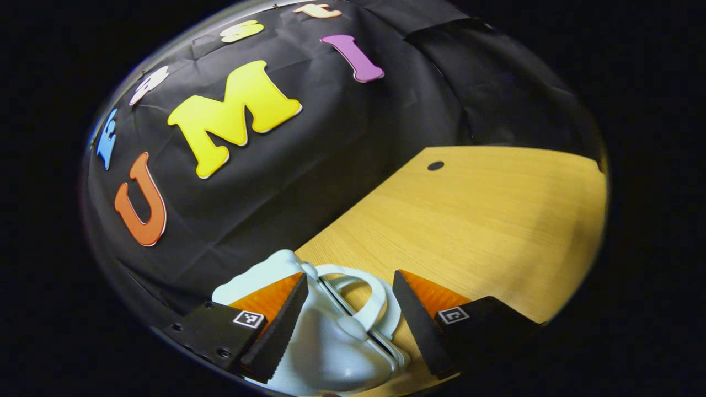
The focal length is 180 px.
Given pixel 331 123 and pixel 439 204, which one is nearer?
pixel 439 204

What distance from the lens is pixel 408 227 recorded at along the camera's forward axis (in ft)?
1.40

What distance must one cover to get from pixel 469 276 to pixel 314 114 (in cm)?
62.8

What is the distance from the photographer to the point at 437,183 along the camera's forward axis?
0.50m

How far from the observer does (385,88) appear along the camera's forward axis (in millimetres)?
556

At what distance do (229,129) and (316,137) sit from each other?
28.5 cm

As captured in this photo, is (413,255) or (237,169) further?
(237,169)

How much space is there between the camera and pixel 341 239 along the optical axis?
513 millimetres

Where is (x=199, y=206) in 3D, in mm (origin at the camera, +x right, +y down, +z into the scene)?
(-469, 16, 397)

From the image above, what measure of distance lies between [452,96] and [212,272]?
4.013ft

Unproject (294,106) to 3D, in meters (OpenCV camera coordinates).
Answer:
(-0.177, -0.339, 0.458)

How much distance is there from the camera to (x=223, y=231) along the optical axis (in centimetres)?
44.3

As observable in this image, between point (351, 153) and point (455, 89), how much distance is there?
593mm

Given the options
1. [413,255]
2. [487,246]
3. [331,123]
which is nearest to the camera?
[487,246]

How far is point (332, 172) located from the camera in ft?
1.84

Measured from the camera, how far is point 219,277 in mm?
445

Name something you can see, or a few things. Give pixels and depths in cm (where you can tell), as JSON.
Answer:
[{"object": "small pale blue suitcase", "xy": [331, 342]}, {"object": "wooden table", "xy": [485, 220], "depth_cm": 30.5}]

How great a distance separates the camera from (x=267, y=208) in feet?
1.62
